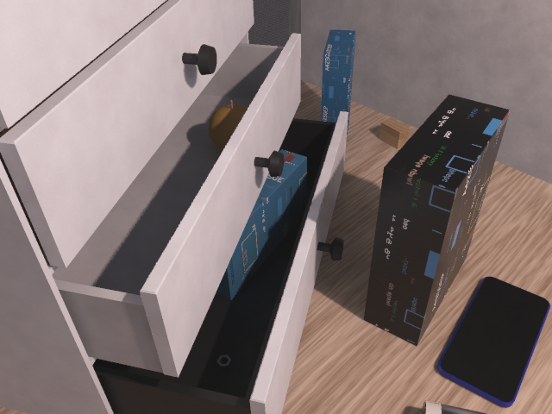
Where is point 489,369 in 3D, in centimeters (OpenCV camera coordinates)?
(21.4, 16.3, 51.5)

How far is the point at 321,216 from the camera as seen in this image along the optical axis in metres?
0.580

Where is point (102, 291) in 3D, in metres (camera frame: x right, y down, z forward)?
(-0.123, 0.059, 0.362)

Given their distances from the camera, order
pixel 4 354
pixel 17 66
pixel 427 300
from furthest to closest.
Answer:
pixel 427 300
pixel 4 354
pixel 17 66

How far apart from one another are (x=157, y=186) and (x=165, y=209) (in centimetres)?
4.3

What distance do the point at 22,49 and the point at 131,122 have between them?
5.02 inches

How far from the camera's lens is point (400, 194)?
44.7cm

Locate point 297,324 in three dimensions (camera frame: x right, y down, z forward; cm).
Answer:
(2.2, 11.8, 51.4)

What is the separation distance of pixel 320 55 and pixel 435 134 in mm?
951

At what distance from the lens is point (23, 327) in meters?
0.392

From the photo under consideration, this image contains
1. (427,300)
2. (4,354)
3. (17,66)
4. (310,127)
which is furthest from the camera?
(310,127)

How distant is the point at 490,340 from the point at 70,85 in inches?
18.51

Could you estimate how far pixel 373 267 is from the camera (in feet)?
1.703

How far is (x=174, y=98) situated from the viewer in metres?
0.470

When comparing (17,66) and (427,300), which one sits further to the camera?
(427,300)

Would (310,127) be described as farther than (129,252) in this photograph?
Yes

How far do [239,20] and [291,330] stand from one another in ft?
1.223

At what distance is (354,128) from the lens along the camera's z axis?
890mm

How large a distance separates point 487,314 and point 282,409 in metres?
0.252

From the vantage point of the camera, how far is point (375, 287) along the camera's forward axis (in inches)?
20.99

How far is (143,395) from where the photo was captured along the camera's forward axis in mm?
436

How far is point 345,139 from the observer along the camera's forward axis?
2.426ft
